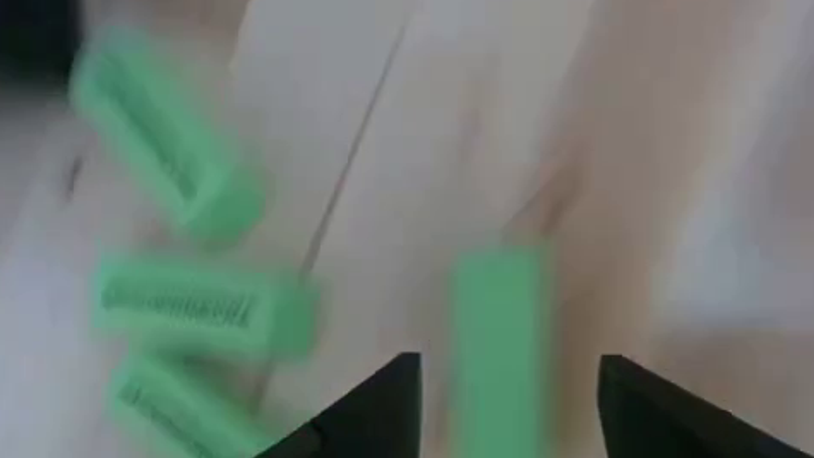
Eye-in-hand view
gripper lateral delta to the light-green eraser at column 136, row 98 (centimetres; count left as positive) ... 9.7
remaining stroke from fingertips to the light-green eraser at column 136, row 98 (centimetres) ... 6.0
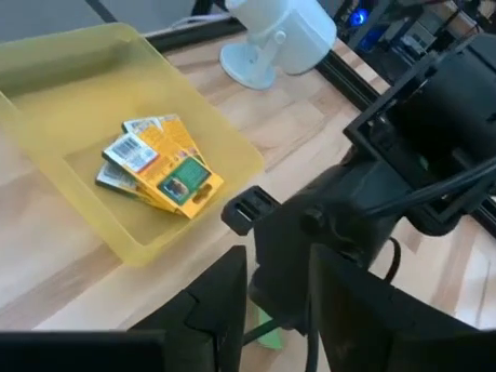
gripper lateral delta to the yellow bin at column 68, row 82 (centimetres; count left as positive) ... 23.2
remaining stroke from fingertips to the yellow bin at column 68, row 82 (centimetres) ... 34.9
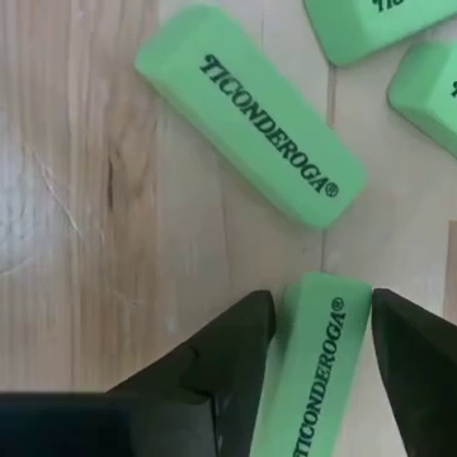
gripper lateral delta to the green eraser at column 202, row 64 (centimetres; positive means left) ... 2.6
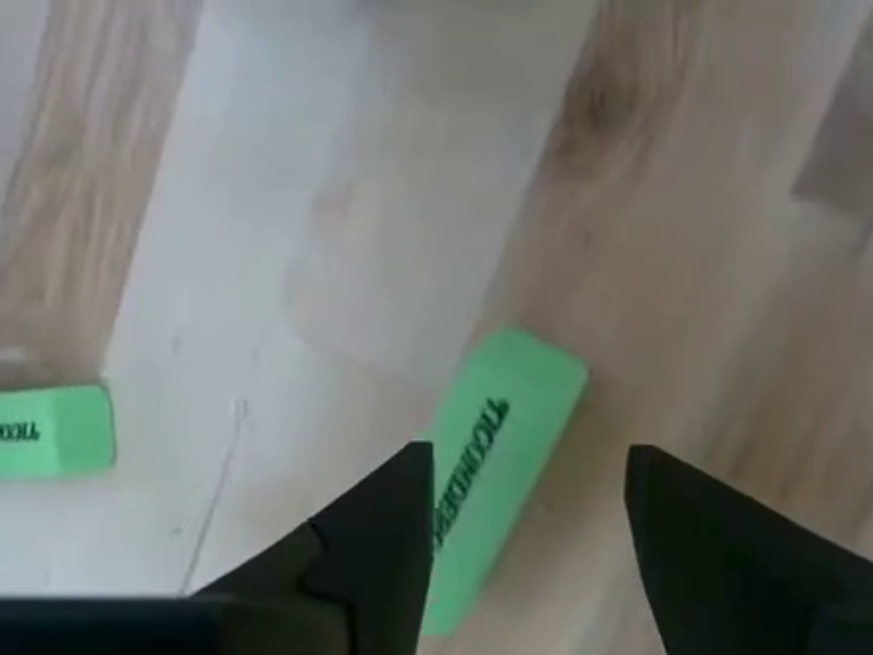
gripper lateral delta to the light-green eraser at column 36, row 433 (centimetres; positive means left) ... 11.4
